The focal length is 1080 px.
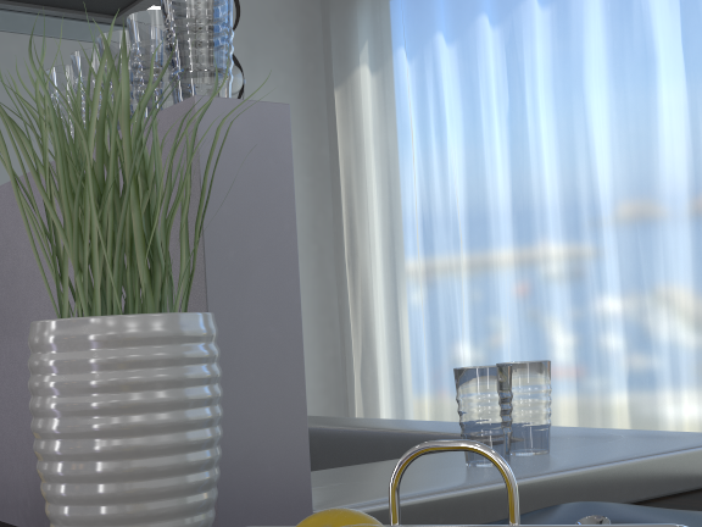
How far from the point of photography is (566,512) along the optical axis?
99 centimetres

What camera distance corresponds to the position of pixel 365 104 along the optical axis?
19.3 feet

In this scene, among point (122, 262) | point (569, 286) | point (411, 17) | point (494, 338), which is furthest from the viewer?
point (411, 17)

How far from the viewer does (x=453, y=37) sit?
17.0 ft

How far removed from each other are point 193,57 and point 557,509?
0.55m

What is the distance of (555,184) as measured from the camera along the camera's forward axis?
4639 mm

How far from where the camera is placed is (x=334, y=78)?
6009 mm

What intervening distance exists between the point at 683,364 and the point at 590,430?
2658 mm

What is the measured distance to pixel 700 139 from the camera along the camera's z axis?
4.04 m

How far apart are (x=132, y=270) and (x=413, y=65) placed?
4712mm

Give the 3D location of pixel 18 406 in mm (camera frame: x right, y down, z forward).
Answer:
(-426, 185, 1408)

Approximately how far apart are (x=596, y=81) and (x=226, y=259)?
3.74m

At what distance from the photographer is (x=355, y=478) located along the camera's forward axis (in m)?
1.24

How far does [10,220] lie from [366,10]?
4558mm

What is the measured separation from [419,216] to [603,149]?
4.00 feet

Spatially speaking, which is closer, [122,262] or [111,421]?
[111,421]

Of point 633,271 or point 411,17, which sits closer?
point 633,271

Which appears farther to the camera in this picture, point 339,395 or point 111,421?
point 339,395

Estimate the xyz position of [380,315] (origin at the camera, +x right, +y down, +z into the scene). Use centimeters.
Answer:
(16, 28, 577)

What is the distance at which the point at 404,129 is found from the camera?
18.4ft

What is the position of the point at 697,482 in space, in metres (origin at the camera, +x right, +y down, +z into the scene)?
(0.44, 0.28, 1.35)

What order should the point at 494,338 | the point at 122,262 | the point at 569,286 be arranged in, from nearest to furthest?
the point at 122,262
the point at 569,286
the point at 494,338

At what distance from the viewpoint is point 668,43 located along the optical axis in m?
4.16
